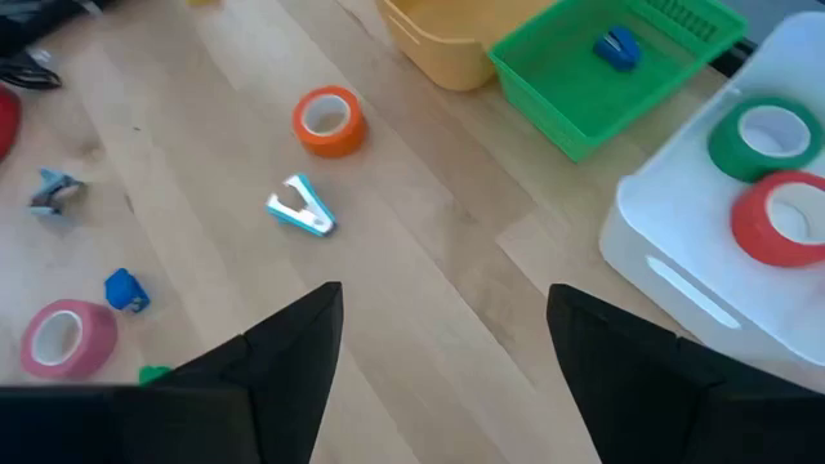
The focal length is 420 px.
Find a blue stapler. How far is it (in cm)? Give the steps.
Position in the image: (619, 48)
Edges: (605, 36), (637, 62)
Size in pixels = √((637 − 605)² + (62 − 36)²) = 41 px
Real size ≈ 3.5 cm
Distance = focal length × real size ÷ size in pixels = 420 × 3.5 ÷ 41 = 35.9 cm
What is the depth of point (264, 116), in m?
0.407
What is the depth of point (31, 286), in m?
0.381
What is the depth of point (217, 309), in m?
0.344
